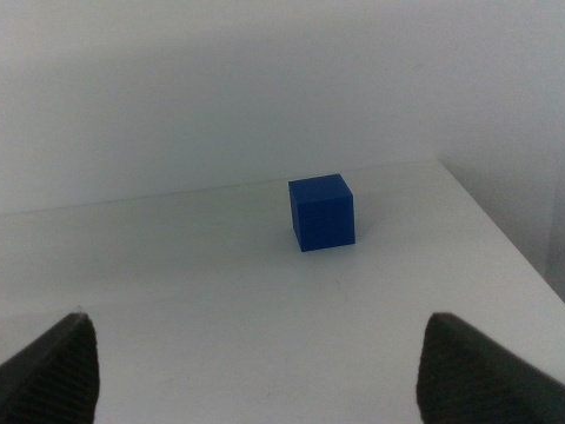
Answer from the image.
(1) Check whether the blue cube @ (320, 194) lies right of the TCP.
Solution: yep
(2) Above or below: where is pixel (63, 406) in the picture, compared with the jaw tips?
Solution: below
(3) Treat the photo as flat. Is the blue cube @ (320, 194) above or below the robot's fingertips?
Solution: above
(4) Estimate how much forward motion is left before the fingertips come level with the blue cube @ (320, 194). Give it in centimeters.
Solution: approx. 34.7 centimeters
